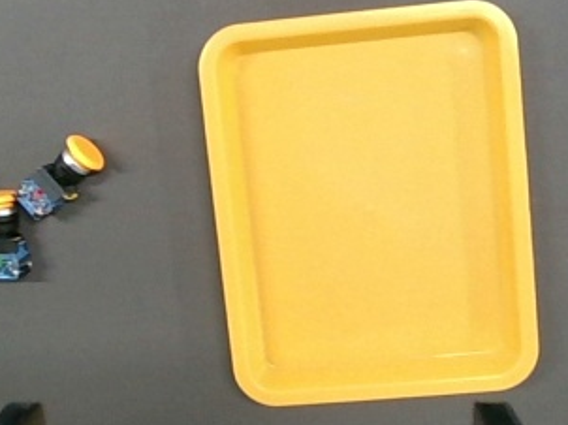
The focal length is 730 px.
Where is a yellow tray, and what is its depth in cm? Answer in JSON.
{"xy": [365, 132], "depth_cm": 63.6}
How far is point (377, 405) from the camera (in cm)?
66.9
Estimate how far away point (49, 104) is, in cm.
65.8
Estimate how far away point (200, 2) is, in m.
0.636
